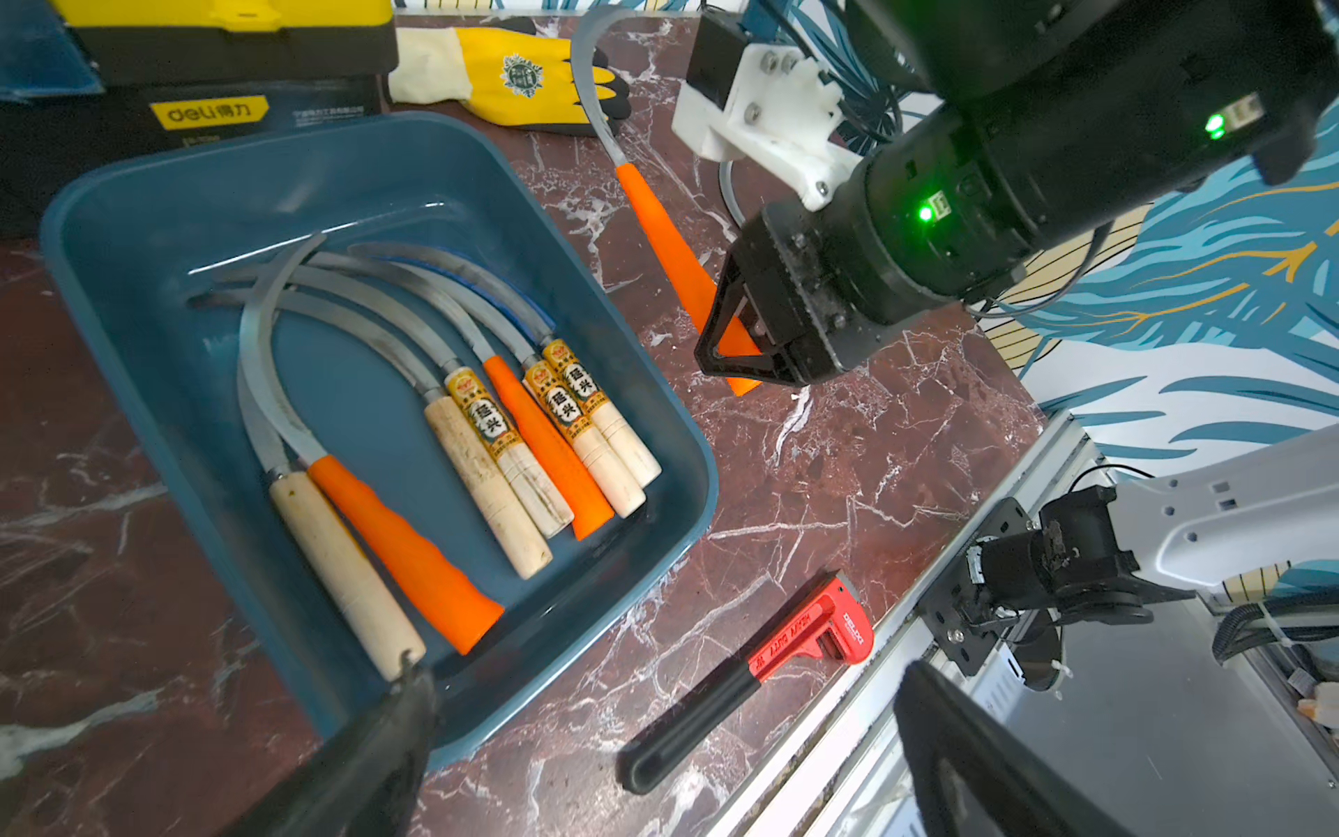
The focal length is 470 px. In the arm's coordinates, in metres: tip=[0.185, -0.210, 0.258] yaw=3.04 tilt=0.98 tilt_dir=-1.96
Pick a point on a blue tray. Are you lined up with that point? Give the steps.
Blue tray: at (164, 219)
Going straight down, the gripper lands at: (533, 669)
Gap right in the picture ≈ -0.239 m
Gap up in the picture ≈ 0.228 m
Picture right, in the arm's axes = (cos(yaw), sin(yaw)) = (cos(3.04), sin(3.04)) = (-0.995, 0.101)
Picture up, in the arm's axes = (-sin(yaw), cos(yaw)) = (-0.101, -0.995)
Move = gap right × picture right + gap up × picture up = -0.239 × (-0.995, 0.101) + 0.228 × (-0.101, -0.995) = (0.215, -0.251) m
New position = tip + move = (0.185, -0.210) + (0.215, -0.251) = (0.400, -0.461) m
Distance to move = √(0.215² + (-0.251)²) = 0.330 m
Lined up (within 0.02 m)? 0.330 ≥ 0.02, so no
